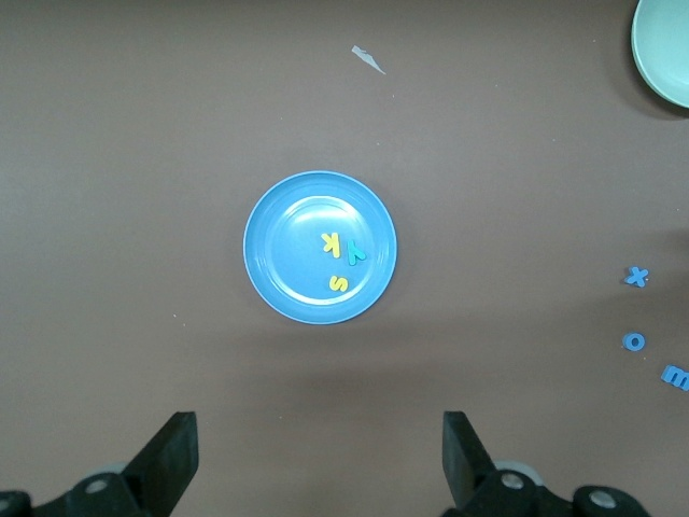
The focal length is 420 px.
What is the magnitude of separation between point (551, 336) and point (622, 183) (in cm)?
22.3

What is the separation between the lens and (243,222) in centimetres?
56.0

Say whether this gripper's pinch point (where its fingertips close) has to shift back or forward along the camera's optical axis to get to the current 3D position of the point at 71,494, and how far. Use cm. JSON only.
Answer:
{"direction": "back", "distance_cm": 6.3}

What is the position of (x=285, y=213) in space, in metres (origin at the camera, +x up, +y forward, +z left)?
(0.065, 0.549, 0.081)

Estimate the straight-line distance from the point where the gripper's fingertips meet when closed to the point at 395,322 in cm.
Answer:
40.6

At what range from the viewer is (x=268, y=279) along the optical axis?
0.55m

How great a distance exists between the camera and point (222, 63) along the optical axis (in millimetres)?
547

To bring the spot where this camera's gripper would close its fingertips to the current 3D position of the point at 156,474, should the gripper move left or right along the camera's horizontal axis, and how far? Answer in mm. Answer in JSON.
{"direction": "left", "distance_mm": 44}

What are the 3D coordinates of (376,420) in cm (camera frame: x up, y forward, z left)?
(-21.6, 57.2, -3.9)

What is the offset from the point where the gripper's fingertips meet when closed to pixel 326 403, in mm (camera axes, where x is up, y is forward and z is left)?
(-130, 407, 19)

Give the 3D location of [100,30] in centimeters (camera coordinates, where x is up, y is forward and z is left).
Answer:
(30.8, 54.8, 32.7)

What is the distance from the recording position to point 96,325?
57.2 cm

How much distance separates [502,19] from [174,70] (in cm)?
43.4

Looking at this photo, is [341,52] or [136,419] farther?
[136,419]

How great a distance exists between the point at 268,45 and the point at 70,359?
1.661 feet

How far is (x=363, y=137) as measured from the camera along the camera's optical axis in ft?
1.80

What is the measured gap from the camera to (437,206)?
0.55m

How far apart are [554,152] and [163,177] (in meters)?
0.52

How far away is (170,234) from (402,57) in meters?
0.39

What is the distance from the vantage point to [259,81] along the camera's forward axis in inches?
21.56

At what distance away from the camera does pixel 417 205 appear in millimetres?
554

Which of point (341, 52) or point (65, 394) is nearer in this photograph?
point (341, 52)

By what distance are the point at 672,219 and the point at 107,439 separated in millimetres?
828

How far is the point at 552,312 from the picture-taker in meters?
0.56
